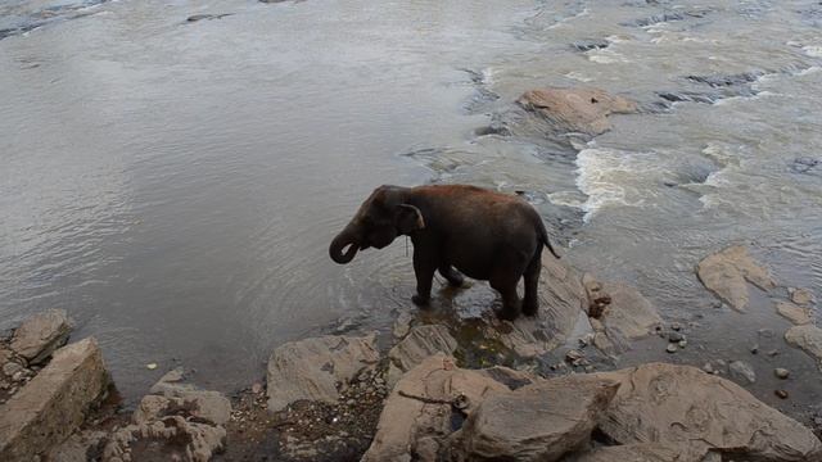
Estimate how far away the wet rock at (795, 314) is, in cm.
724.2
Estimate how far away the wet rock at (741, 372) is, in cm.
639.1
